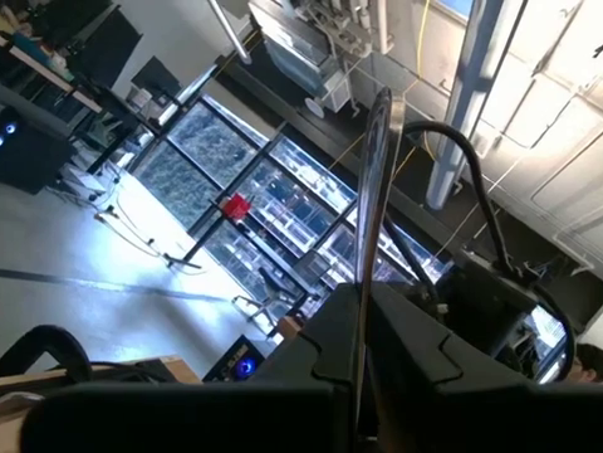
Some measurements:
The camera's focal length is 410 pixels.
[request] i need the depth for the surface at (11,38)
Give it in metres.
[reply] 2.79
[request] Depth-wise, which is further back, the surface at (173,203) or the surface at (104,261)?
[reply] surface at (173,203)
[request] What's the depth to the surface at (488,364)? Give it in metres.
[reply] 0.06
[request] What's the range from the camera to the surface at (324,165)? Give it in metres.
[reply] 4.95
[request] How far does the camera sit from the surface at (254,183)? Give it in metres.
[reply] 4.98
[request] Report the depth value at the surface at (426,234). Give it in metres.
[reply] 4.60
